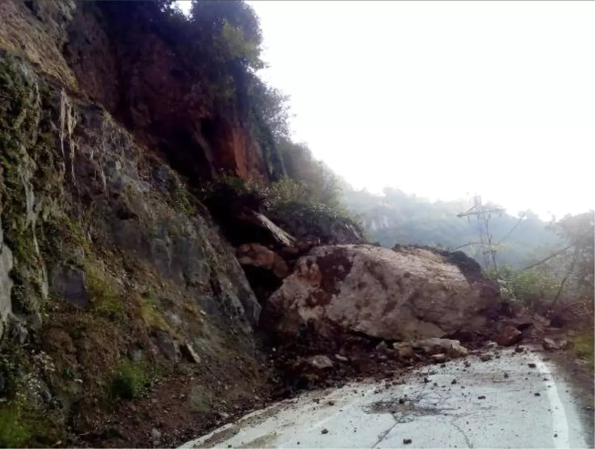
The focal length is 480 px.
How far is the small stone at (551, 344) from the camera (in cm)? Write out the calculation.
Endpoints: (541, 344), (557, 344)
Actual span ~ 30.2 cm
Span in the image = 557 - 541 = 16 px
Depth = focal length * actual span / span in the image = 480 * 30.2 / 16 = 906.0 cm
